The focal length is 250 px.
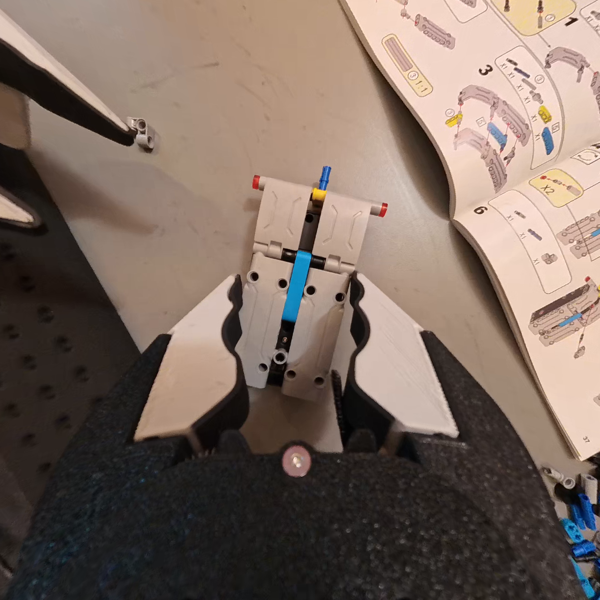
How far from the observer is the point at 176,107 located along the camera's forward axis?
0.539 feet

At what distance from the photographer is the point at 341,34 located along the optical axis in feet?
0.53

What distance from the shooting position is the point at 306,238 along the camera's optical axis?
0.14 meters

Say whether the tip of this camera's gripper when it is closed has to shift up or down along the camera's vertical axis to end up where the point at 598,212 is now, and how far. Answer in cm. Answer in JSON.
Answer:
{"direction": "up", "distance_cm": 3.7}

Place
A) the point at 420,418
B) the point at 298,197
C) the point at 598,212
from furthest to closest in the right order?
the point at 598,212 > the point at 298,197 > the point at 420,418

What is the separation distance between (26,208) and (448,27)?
23.2cm

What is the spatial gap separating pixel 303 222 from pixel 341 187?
0.06m

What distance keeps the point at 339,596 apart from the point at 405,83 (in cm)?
21.6

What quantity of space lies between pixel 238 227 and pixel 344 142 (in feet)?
0.29

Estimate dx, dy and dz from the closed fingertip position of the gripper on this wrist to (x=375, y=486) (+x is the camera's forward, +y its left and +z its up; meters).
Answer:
(-0.105, -0.015, -0.050)

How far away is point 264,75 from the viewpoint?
16.2cm

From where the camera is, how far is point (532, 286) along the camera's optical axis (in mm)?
155

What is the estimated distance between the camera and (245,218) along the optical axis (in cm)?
16.8

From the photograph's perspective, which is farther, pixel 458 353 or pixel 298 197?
pixel 458 353

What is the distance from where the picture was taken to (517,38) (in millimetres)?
146

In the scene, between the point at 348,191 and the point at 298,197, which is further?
the point at 348,191

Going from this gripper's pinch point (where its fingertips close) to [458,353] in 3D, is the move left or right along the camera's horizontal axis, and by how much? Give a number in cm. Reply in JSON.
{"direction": "right", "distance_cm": 10.9}

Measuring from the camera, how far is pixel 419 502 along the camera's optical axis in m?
0.05

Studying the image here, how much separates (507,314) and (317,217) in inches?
5.44

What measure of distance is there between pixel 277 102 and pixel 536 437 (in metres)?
0.28

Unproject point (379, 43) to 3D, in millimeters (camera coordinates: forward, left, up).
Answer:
(155, -49, 158)

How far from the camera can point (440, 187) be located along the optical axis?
6.52 inches

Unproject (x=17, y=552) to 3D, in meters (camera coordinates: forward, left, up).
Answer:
(0.161, 0.181, -0.162)

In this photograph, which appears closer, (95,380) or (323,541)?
(323,541)

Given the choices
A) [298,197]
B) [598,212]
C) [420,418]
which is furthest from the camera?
[598,212]

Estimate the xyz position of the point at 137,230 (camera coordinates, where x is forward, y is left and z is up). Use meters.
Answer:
(0.169, 0.109, 0.047)

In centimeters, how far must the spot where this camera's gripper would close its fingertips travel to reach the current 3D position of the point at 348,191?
6.7
